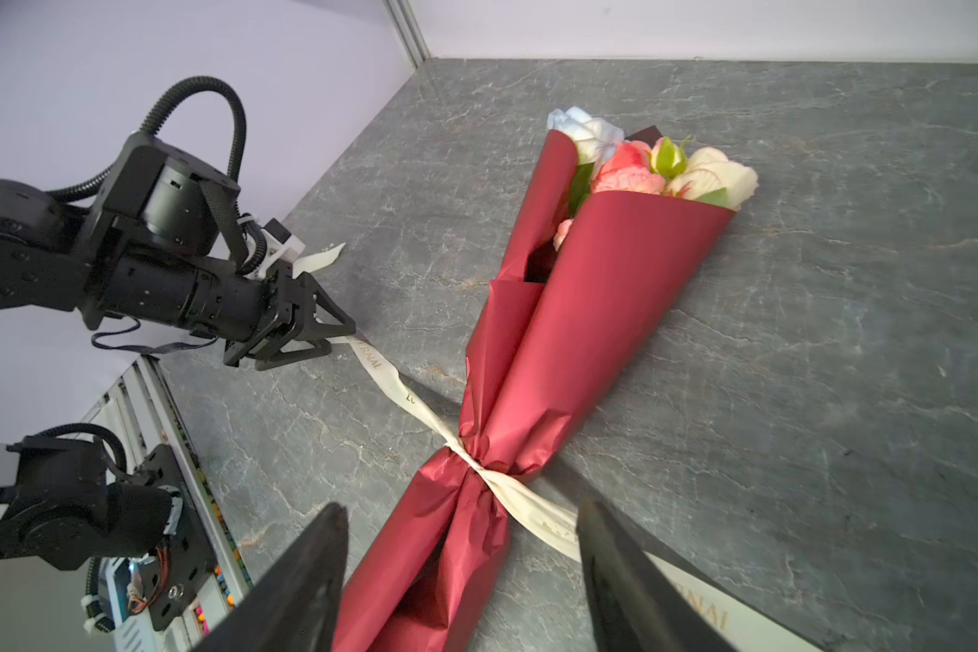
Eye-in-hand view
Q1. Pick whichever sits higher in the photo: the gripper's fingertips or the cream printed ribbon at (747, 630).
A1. the gripper's fingertips

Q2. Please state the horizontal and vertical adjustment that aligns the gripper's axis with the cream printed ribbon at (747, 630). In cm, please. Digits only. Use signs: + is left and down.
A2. -16.3, 15.5

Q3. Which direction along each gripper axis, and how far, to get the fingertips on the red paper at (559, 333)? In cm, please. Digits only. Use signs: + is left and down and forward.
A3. -7.0, 3.7, 15.7

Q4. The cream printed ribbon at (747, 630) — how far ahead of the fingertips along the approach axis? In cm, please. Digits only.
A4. 4.5

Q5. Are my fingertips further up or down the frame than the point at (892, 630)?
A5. up

